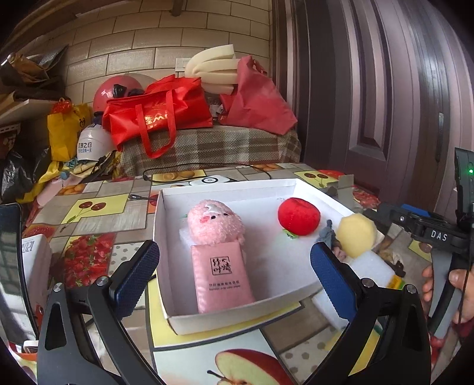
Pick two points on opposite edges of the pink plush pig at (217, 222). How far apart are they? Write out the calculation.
Actual span ≈ 6.2 cm
Opposite edges: (187, 222), (242, 222)
Apparent span = 242 − 187 = 55 px
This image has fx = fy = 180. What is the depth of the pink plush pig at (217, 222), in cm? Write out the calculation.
Depth = focal length × actual span / apparent span = 180 × 6.2 / 55 = 20.3 cm
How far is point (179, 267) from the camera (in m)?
0.200
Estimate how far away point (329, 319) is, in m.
0.128
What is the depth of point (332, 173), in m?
0.774
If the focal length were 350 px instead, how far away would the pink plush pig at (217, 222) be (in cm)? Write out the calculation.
Depth = focal length × actual span / apparent span = 350 × 6.2 / 55 = 39.5 cm
